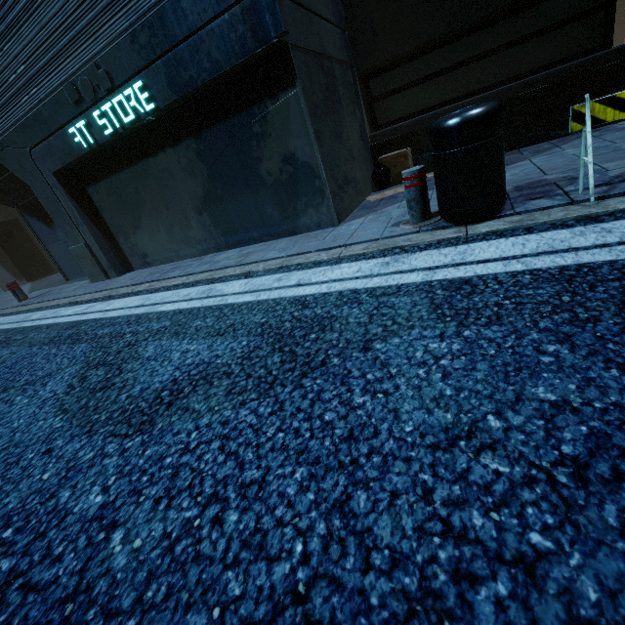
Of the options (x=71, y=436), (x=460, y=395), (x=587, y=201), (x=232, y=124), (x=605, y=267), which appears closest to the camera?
(x=460, y=395)

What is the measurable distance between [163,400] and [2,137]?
7.29 meters

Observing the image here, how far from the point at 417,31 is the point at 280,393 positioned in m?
6.43

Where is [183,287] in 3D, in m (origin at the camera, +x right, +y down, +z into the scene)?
(-1.87, -0.36, 4.51)

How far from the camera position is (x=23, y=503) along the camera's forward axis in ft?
5.08

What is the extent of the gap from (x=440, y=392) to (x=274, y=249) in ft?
11.6

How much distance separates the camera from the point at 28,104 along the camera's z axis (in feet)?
17.0

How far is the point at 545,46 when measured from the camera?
505 centimetres

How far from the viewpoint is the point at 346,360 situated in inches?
68.9

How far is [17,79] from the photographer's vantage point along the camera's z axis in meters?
5.01

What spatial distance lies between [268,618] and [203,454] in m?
0.74

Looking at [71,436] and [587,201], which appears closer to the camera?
[71,436]

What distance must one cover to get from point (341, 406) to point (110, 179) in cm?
639

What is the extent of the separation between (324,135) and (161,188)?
117 inches

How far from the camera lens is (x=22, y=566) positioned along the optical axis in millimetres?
1232

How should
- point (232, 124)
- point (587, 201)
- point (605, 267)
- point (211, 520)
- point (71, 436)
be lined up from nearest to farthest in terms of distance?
point (211, 520), point (605, 267), point (71, 436), point (587, 201), point (232, 124)

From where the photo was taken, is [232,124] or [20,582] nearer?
[20,582]

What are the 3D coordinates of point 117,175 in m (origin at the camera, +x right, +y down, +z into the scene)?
(-3.48, -2.45, 5.59)

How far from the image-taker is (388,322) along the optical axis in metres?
1.96

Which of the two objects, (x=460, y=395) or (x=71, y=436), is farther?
(x=71, y=436)

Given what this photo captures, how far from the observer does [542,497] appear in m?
0.90

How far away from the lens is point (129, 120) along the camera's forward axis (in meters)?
4.58

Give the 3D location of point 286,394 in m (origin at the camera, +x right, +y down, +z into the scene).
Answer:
(-0.14, 0.43, 1.66)
